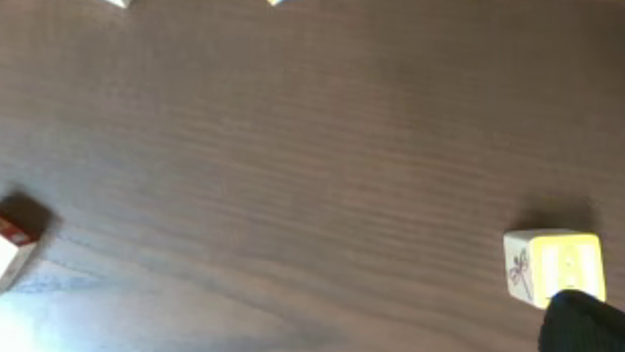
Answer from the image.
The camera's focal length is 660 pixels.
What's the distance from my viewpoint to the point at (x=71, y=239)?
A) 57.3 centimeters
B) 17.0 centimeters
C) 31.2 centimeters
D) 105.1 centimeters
C
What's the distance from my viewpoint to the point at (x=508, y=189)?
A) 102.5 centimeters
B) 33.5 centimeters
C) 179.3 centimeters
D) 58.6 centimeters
B
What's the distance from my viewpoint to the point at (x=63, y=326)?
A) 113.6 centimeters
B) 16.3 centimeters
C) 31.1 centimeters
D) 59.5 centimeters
C
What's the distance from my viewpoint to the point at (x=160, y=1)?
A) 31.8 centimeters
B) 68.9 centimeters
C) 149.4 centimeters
A
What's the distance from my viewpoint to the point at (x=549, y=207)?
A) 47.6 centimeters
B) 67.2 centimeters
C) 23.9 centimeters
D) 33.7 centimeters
D
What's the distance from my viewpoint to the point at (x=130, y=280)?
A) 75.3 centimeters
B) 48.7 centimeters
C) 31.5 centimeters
C
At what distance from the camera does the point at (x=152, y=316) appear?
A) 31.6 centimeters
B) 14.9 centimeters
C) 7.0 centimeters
A
